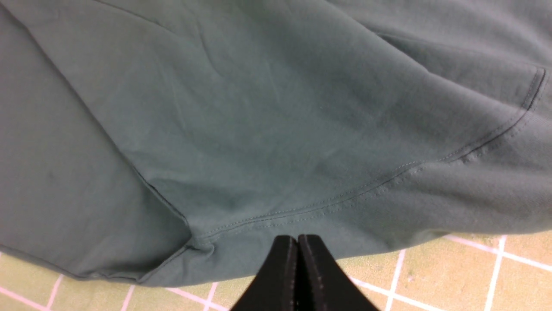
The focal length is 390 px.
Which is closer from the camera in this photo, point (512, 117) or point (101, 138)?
point (512, 117)

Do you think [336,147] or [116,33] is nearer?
[336,147]

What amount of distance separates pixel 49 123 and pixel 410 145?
9.49 inches

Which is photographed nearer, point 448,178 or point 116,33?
point 448,178

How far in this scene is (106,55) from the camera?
276mm

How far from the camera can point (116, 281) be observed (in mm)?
236

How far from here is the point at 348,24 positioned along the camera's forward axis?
0.255 metres

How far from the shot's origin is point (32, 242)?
0.833ft

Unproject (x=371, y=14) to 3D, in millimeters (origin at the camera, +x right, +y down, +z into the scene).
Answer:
(56, -96, 255)

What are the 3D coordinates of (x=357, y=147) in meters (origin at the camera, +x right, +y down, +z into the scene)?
(0.044, -0.009, 0.237)

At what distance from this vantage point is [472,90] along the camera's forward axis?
234 mm

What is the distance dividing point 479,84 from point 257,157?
0.459 feet

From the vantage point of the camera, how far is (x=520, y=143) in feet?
0.728

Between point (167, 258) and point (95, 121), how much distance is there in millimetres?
108

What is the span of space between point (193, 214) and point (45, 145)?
12.0 centimetres

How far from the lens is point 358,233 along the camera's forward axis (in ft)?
0.737

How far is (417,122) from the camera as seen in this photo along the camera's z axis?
0.234m

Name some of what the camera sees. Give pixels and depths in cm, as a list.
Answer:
- hem [241,259]: 22.7 cm
